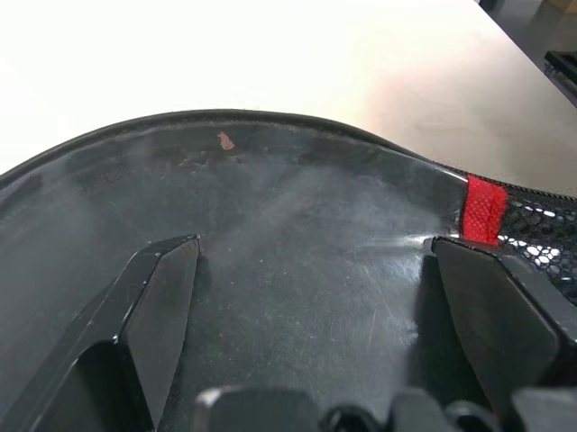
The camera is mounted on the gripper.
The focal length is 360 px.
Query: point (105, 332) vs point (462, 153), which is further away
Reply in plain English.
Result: Point (462, 153) sits farther back.
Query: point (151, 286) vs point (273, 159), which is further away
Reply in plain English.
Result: Point (273, 159) sits farther back.
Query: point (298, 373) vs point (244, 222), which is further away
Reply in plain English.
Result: Point (244, 222) sits farther back.
